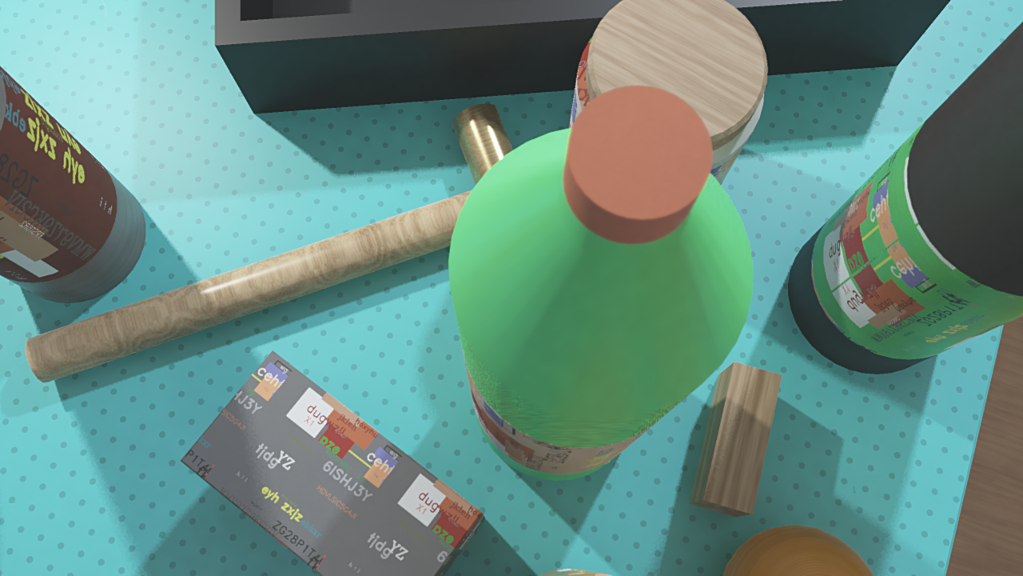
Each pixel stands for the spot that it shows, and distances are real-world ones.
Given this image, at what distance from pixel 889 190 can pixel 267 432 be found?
284mm

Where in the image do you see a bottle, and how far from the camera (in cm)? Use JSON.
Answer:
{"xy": [597, 282], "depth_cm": 21.6}

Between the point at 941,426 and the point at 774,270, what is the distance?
119 millimetres

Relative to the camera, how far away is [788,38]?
0.503 meters

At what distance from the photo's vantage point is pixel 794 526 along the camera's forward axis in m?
0.431

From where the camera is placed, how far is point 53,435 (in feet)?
1.575

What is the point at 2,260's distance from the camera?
1.401ft

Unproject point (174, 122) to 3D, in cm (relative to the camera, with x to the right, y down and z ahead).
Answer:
(-19.5, -9.5, 53.0)

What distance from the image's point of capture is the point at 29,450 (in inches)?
18.82

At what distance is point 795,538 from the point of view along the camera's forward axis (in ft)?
1.371

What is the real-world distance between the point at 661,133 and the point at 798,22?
33.8cm

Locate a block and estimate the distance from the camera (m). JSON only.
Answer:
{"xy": [736, 440], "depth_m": 0.448}

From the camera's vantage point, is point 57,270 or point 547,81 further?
point 547,81

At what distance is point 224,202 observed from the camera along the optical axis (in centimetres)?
51.7

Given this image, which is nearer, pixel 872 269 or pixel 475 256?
pixel 475 256

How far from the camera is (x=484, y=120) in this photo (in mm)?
503

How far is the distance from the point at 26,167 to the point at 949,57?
49.9cm

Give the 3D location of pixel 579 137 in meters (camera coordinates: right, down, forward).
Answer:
(0.014, -0.031, 0.190)

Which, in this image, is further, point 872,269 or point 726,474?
point 726,474
